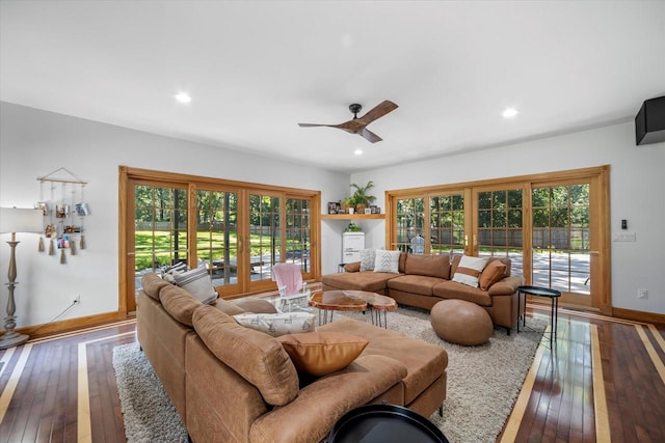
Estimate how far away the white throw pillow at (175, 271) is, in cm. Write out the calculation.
Endpoints: (183, 261), (165, 280)
Real span ≈ 26.3 cm
Apparent span = sqrt((183 - 165)^2 + (280 - 261)^2) = 26 px
Focal length ≈ 290 px
Depth = focal length * real span / apparent span = 290 * 26.3 / 26 = 293.3 cm
